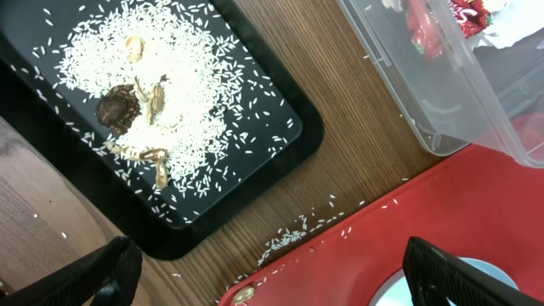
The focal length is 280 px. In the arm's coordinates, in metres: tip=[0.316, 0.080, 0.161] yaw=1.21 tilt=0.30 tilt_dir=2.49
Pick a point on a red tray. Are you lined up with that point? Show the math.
Red tray: pixel (469, 206)
Going straight down, the gripper lands at: (255, 158)
Error right in the picture ≈ 0.231 m
Error up in the picture ≈ -0.055 m
Picture right, in the arm's axes = (cos(yaw), sin(yaw)) = (cos(1.21), sin(1.21)) = (0.353, 0.936)
Picture up, in the arm's axes = (-sin(yaw), cos(yaw)) = (-0.936, 0.353)
Move = error right * picture right + error up * picture up = 0.231 * (0.353, 0.936) + (-0.055) * (-0.936, 0.353) = (0.133, 0.197) m
Target = tip + move = (0.316, 0.080) + (0.133, 0.197) = (0.449, 0.277) m
Length of the move = sqrt(0.133^2 + 0.197^2) = 0.238 m
Lined up (within 0.02 m)? 0.238 >= 0.02, so no
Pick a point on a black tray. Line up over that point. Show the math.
Black tray: pixel (165, 239)
Going straight down, the gripper lands at: (255, 158)
Error right in the picture ≈ -0.084 m
Error up in the picture ≈ -0.074 m
Picture right, in the arm's axes = (cos(yaw), sin(yaw)) = (cos(1.21), sin(1.21)) = (0.353, 0.936)
Picture up, in the arm's axes = (-sin(yaw), cos(yaw)) = (-0.936, 0.353)
Move = error right * picture right + error up * picture up = -0.084 * (0.353, 0.936) + (-0.074) * (-0.936, 0.353) = (0.040, -0.105) m
Target = tip + move = (0.316, 0.080) + (0.040, -0.105) = (0.356, -0.025) m
Length of the move = sqrt(0.040^2 + (-0.105)^2) = 0.112 m
Lined up already (within 0.02 m)? 0.112 >= 0.02, so no
